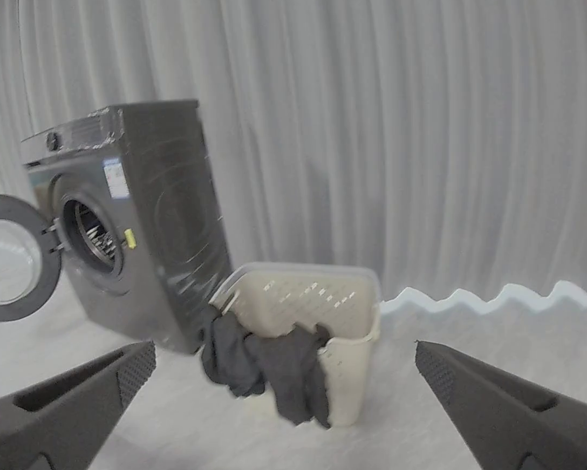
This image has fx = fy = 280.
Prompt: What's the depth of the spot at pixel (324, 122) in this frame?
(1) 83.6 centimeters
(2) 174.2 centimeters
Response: (1)

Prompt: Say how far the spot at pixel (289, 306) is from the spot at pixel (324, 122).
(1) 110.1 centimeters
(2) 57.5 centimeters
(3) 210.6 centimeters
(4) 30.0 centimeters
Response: (2)

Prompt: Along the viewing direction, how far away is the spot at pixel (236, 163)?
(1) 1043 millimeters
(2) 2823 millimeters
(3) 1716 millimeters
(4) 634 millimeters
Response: (1)

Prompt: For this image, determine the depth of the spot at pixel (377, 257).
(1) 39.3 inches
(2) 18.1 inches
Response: (1)

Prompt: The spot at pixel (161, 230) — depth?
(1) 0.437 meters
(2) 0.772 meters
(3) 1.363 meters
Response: (2)

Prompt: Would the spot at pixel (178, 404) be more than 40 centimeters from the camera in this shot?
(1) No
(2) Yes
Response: (2)

